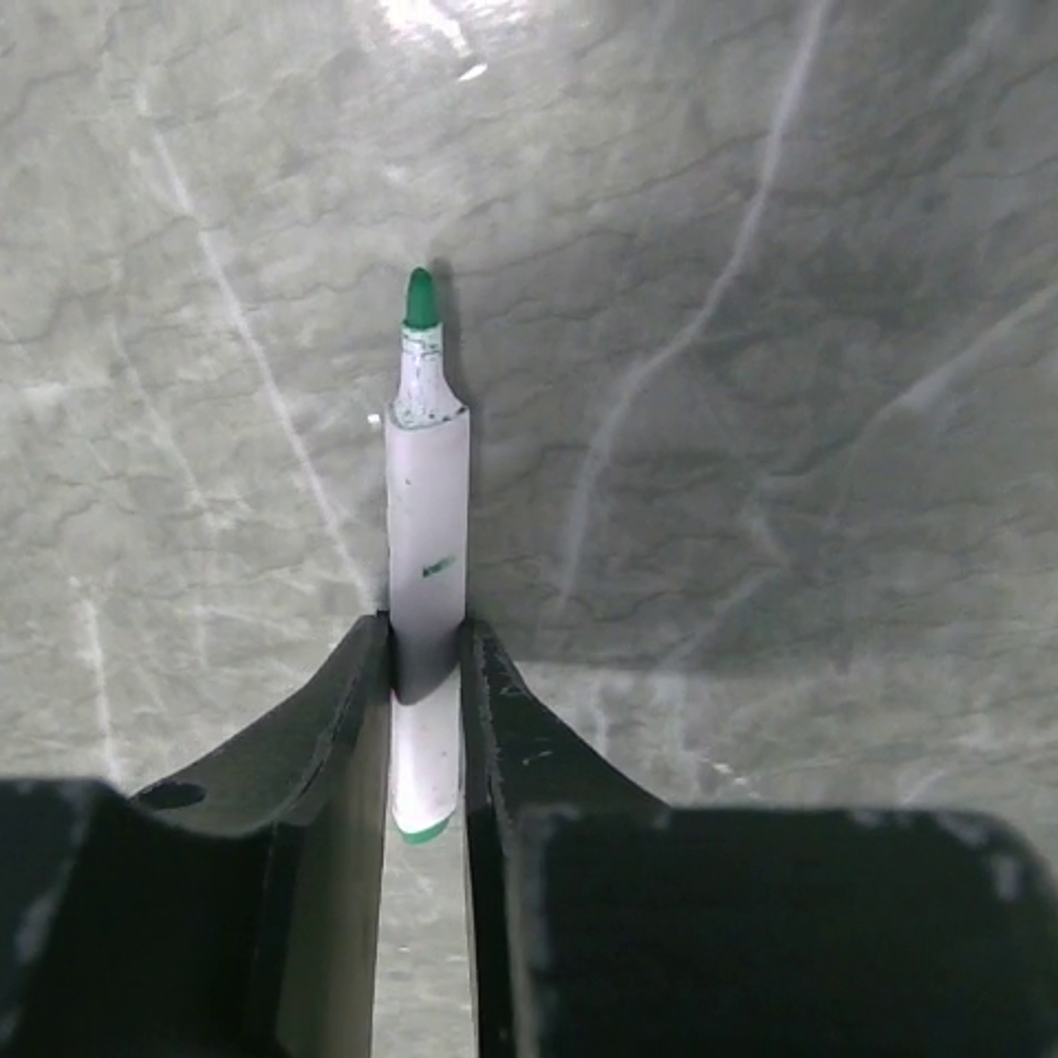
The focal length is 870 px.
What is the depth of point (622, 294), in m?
0.114
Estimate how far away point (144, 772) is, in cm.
19.8
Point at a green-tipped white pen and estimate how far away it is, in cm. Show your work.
Location: (426, 497)
Edge pixels: (389, 554), (466, 554)
Span in the image = 466 − 389 = 77 px
Physical span ≈ 1.2 cm
Distance from the camera = focal length × physical span ÷ span in the image = 870 × 1.2 ÷ 77 = 13.6 cm
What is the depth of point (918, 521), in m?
0.122
